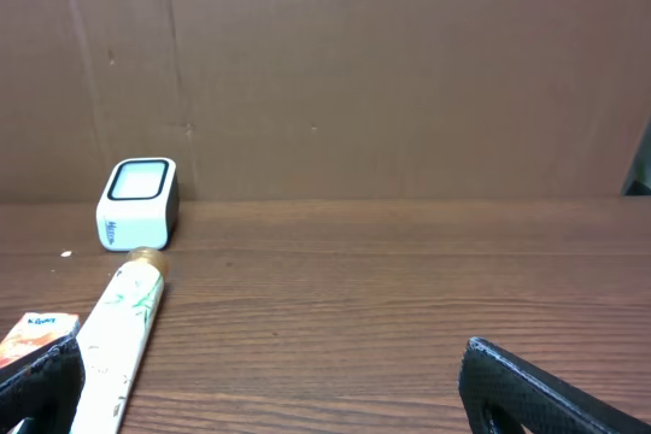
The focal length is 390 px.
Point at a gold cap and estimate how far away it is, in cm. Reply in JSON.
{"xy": [147, 254], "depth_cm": 42.3}
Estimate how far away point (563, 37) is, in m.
0.511
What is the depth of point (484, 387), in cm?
8.5
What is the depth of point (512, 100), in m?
0.550
